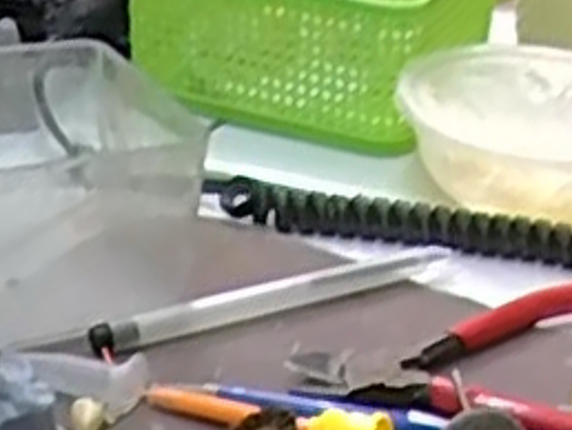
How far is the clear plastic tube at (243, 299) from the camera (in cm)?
43.0
